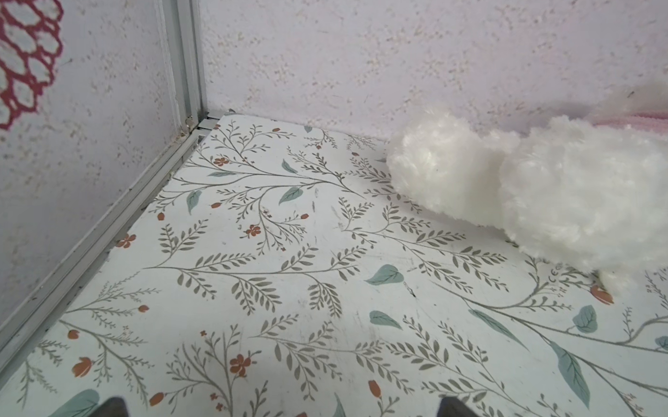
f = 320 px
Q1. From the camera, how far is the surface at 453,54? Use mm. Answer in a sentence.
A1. From the viewpoint of this photo, the surface at 453,54 is 395 mm away.

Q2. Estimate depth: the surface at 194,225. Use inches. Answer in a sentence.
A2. Seen from the camera, the surface at 194,225 lies at a depth of 10.3 in.

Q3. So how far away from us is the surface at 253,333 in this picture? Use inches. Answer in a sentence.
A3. From where the picture was taken, the surface at 253,333 is about 7.9 in away.

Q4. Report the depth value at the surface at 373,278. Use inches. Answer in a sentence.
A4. From the viewpoint of this photo, the surface at 373,278 is 9.9 in away.

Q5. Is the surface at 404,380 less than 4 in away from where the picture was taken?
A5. No.

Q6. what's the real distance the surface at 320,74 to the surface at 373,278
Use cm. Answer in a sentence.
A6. The surface at 320,74 and the surface at 373,278 are 27.1 cm apart.

